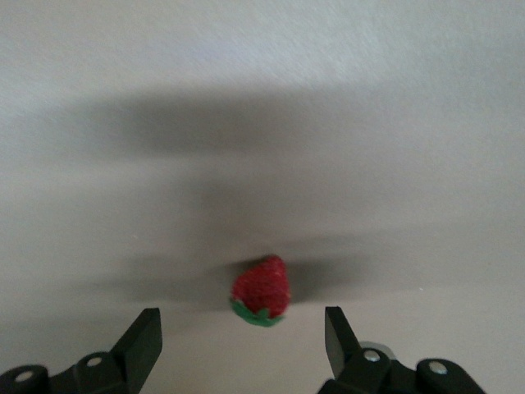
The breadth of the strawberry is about three centimetres.
